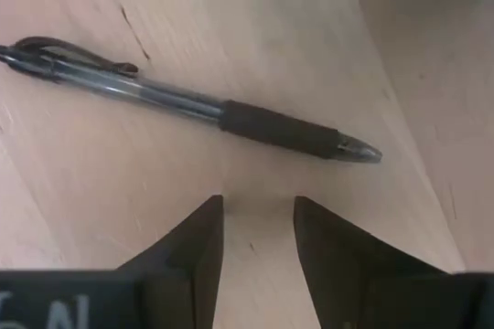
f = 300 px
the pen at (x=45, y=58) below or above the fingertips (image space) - above
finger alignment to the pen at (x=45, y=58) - left 7.7 cm, up 5.4 cm
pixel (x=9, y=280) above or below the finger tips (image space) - below
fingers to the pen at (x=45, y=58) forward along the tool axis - 1.5 cm
